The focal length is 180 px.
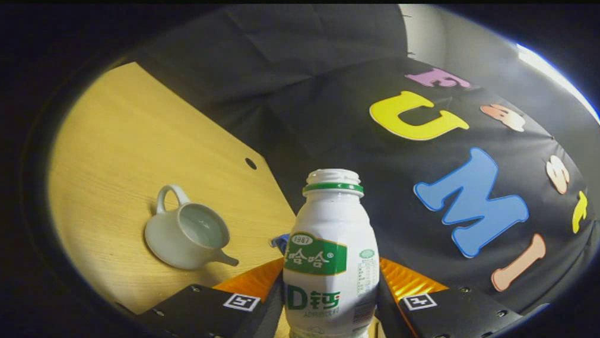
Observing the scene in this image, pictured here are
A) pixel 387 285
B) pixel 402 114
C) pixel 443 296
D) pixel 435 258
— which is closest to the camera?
pixel 443 296

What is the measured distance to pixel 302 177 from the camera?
24.77 inches

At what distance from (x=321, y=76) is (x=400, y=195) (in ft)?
2.088

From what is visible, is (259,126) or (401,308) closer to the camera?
(401,308)

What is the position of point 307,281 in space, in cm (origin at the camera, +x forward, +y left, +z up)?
(7.9, -0.3, -6.8)

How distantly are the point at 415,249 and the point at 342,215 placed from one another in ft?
1.510

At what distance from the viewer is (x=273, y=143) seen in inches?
29.72

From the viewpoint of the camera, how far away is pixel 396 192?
47.0 cm

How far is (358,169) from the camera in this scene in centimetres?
54.8

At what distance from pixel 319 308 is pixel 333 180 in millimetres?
87

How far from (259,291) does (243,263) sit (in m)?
0.205

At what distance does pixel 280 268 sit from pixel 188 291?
0.072 meters

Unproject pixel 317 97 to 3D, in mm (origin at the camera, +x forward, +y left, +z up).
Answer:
(703, -65, 353)

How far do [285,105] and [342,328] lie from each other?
2.606 ft

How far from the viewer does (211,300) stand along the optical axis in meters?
0.055

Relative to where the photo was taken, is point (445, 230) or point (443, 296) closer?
point (443, 296)

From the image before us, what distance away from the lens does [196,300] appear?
5.1cm

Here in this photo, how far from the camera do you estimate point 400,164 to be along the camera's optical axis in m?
0.500

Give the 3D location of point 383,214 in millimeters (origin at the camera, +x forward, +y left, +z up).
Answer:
(456, -237, -141)

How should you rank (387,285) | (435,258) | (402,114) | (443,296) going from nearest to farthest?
(443,296) → (387,285) → (435,258) → (402,114)

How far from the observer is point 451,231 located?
349 millimetres

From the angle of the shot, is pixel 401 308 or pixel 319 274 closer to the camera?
pixel 401 308

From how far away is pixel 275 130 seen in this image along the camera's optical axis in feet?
2.455
